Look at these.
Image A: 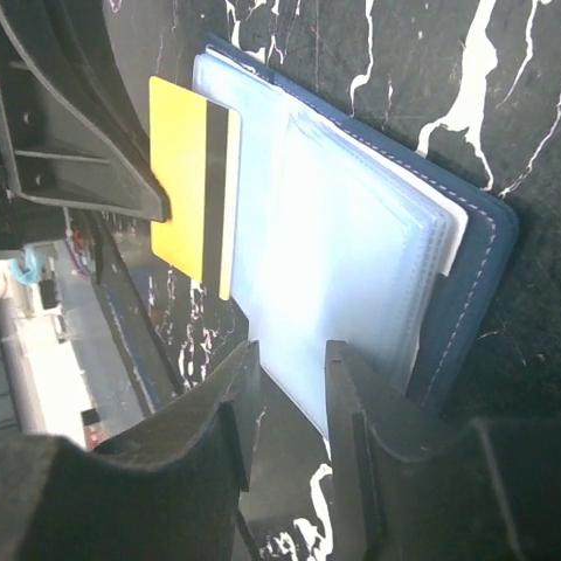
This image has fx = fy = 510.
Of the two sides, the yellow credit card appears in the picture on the left.
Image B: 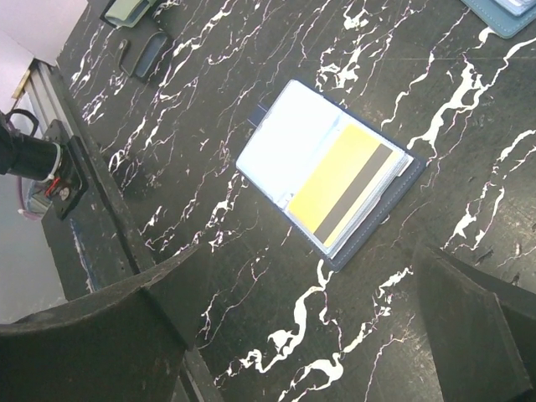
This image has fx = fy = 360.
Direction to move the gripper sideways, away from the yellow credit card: left.
